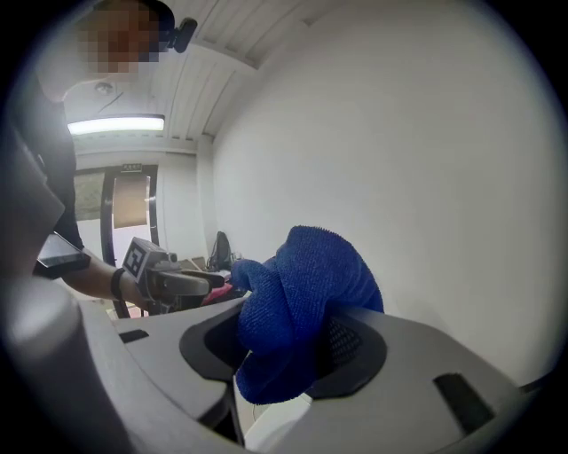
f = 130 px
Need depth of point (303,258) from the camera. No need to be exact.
9 cm.

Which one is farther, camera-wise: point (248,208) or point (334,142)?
Point (248,208).

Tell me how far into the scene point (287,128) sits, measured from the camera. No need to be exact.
72 cm.

